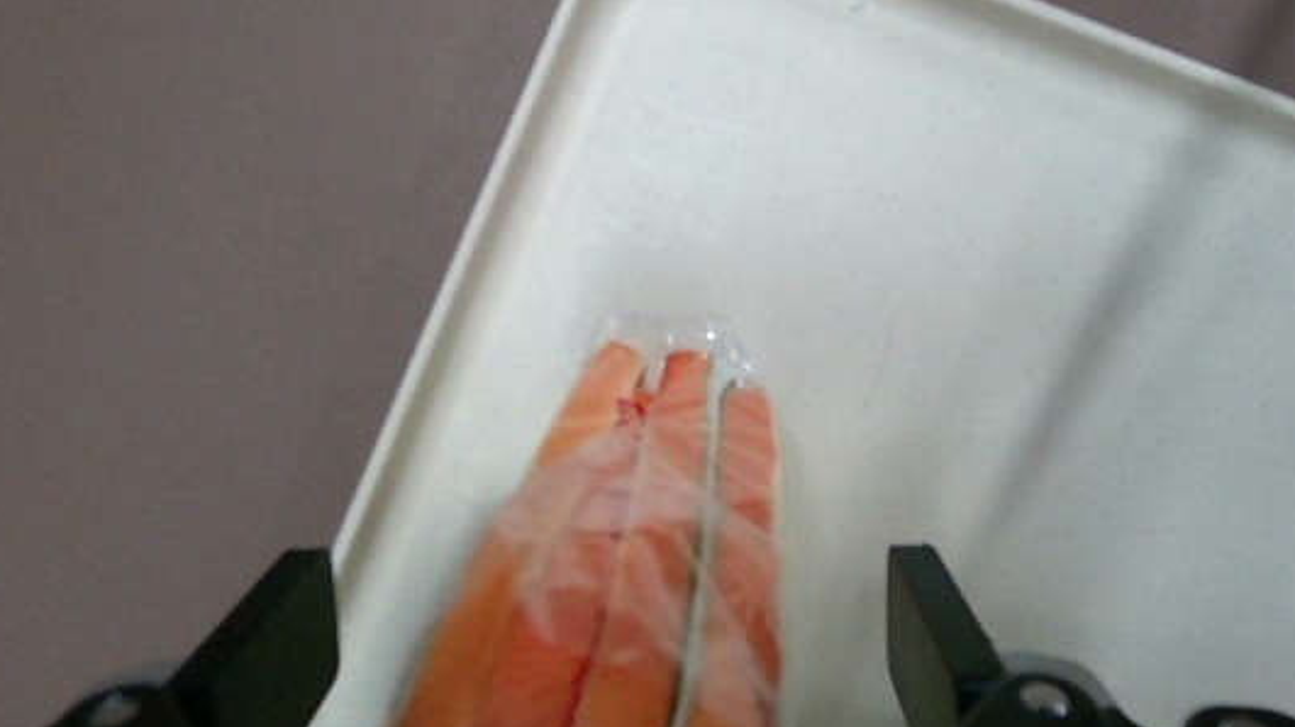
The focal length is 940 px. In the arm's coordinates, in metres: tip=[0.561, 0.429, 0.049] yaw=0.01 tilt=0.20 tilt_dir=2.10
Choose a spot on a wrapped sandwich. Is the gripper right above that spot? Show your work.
Wrapped sandwich: at (645, 625)
Going straight down, the gripper lands at: (619, 556)
Offset right in the image ≈ 0.005 m
Offset up in the image ≈ -0.009 m
Image right, in the arm's axes = (cos(yaw), sin(yaw)) = (cos(0.01), sin(0.01)) = (1.000, 0.010)
Image up, in the arm's axes = (-sin(yaw), cos(yaw)) = (-0.010, 1.000)
Move = offset right · image right + offset up · image up = 0.005 · (1.000, 0.010) + (-0.009) · (-0.010, 1.000) = (0.005, -0.009) m
Target = tip + move = (0.561, 0.429) + (0.005, -0.009) = (0.566, 0.420) m
Length of the move = √(0.005² + (-0.009)²) = 0.010 m
Lined up (within 0.02 m)? 0.010 < 0.02, so yes
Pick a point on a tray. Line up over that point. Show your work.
Tray: at (1032, 259)
Going straight down, the gripper lands at: (619, 556)
Offset right in the image ≈ 0.081 m
Offset up in the image ≈ 0.048 m
Image right, in the arm's axes = (cos(yaw), sin(yaw)) = (cos(0.01), sin(0.01)) = (1.000, 0.010)
Image up, in the arm's axes = (-sin(yaw), cos(yaw)) = (-0.010, 1.000)
Move = offset right · image right + offset up · image up = 0.081 · (1.000, 0.010) + 0.048 · (-0.010, 1.000) = (0.081, 0.049) m
Target = tip + move = (0.561, 0.429) + (0.081, 0.049) = (0.642, 0.478) m
Length of the move = √(0.081² + 0.049²) = 0.095 m
Lined up to begin with (within 0.02 m)? 0.095 ≥ 0.02, so no
